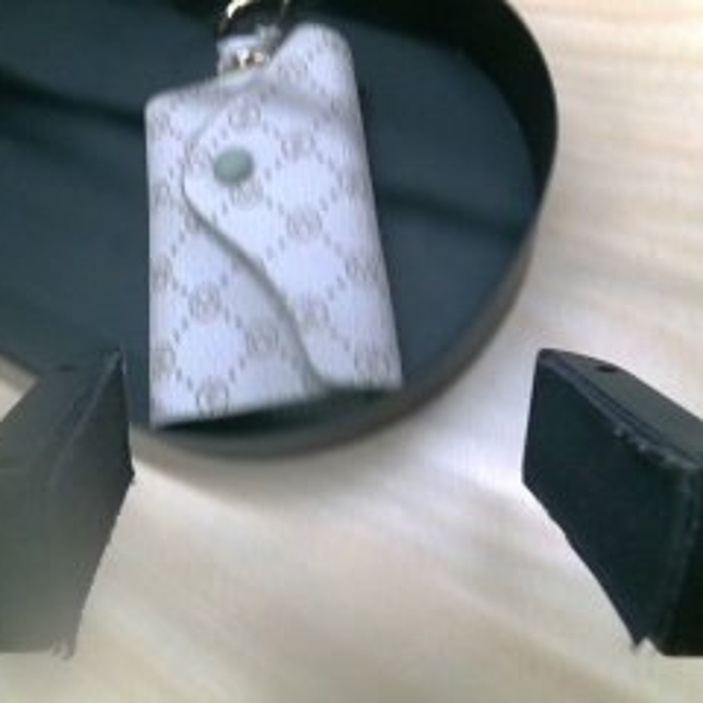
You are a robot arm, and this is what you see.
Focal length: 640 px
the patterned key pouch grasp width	5.9 cm.
